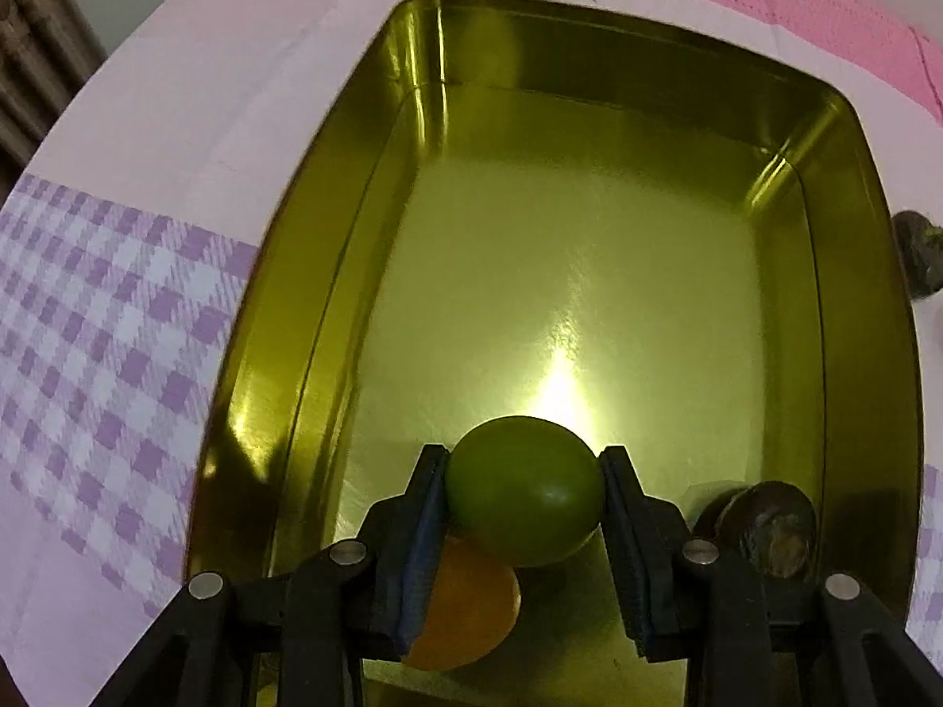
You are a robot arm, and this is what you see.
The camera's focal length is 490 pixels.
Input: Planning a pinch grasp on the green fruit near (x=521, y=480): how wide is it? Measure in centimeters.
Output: 3.6 cm
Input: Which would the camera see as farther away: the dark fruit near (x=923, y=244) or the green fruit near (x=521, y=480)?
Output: The dark fruit
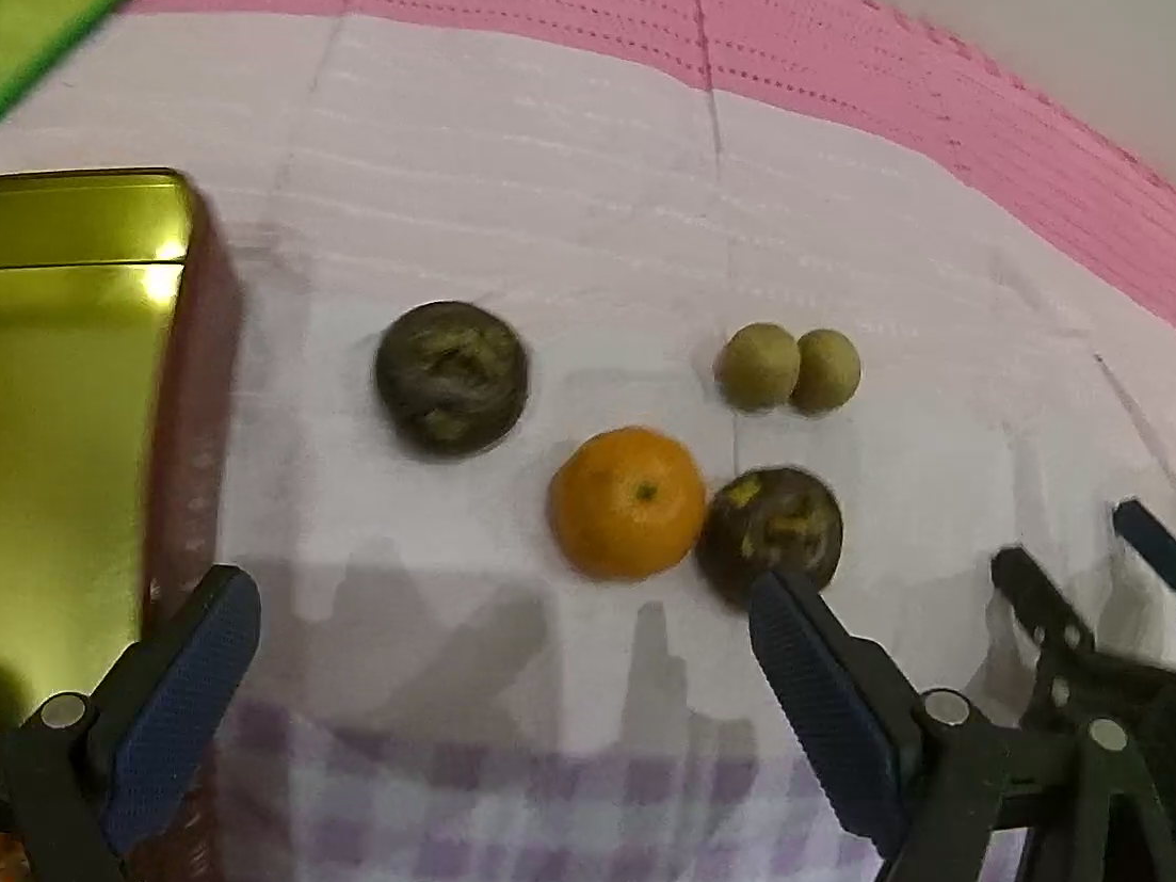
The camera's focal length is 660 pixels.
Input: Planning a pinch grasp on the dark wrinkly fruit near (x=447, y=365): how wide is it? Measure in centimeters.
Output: 3.8 cm
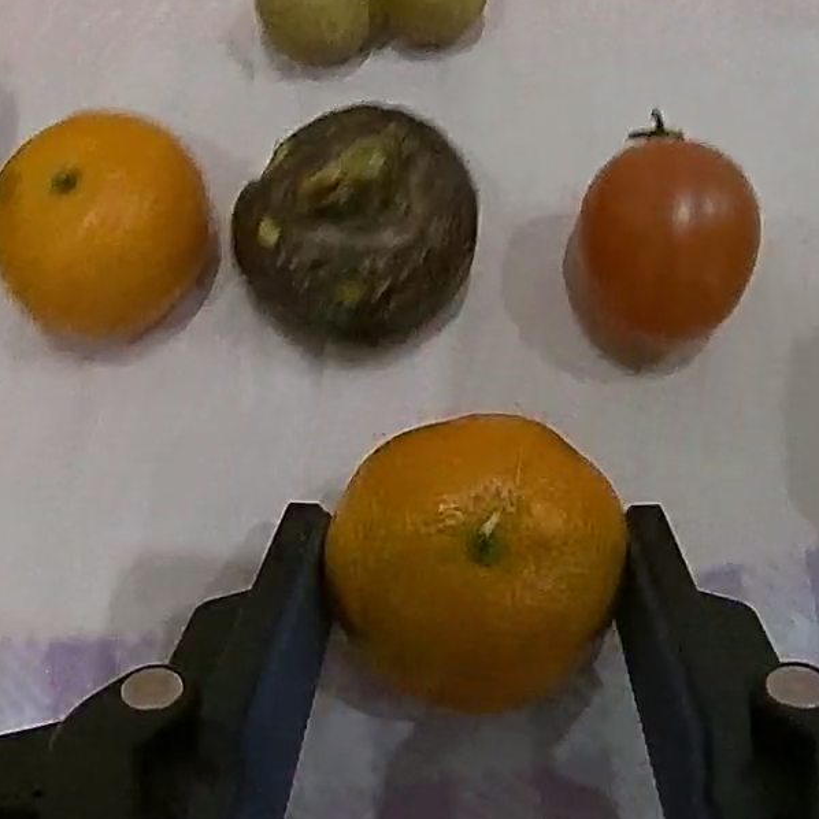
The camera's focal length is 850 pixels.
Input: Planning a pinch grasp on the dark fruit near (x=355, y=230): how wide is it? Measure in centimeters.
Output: 3.9 cm
